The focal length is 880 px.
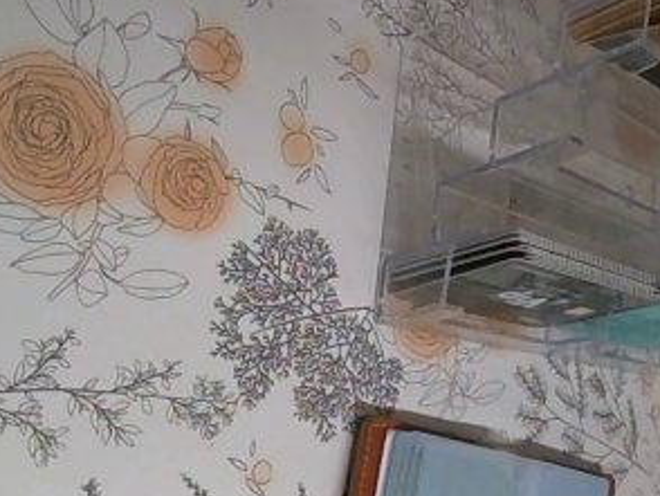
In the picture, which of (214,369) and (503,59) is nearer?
(214,369)

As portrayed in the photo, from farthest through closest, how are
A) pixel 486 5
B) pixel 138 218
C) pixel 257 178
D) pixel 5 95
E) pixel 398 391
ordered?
pixel 486 5 → pixel 398 391 → pixel 257 178 → pixel 138 218 → pixel 5 95

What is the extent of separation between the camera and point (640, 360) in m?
0.41

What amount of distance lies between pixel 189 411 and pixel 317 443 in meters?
0.05

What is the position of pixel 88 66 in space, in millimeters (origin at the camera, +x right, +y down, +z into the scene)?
(-63, -48, 240)

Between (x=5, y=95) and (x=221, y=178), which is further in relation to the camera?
(x=221, y=178)

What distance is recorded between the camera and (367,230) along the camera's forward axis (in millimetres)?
302

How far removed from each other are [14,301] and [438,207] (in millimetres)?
138

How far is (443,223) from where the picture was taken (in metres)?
0.29

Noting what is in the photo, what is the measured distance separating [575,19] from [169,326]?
15.1 centimetres

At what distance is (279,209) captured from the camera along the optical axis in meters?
0.28

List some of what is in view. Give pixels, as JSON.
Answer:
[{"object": "clear plastic box", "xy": [557, 155]}]

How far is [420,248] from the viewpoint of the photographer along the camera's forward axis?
11.63 inches

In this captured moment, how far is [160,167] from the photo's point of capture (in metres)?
0.25

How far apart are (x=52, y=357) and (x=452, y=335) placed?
0.15 metres

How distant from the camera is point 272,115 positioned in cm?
27.9

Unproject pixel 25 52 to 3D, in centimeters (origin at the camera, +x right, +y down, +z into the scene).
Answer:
(-7.6, -4.9, 23.0)

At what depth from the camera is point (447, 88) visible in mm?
332
